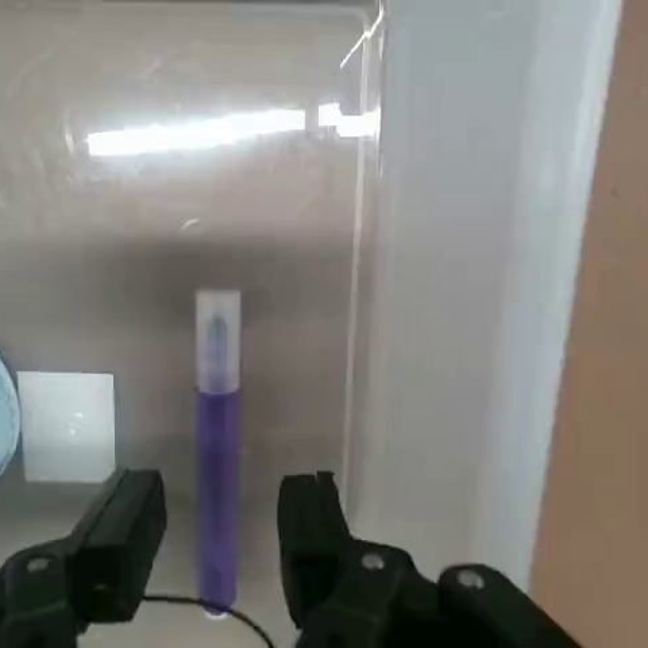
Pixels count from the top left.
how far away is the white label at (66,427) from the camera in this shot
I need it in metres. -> The camera is 0.199 m from the white label at (66,427).
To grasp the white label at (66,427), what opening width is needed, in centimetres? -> Just about 3.5 cm.
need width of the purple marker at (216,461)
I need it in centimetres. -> 1.6 cm wide.
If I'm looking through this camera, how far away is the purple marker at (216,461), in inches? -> 8.0 in from the camera.
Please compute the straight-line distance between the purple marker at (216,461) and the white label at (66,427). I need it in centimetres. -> approx 5.9 cm
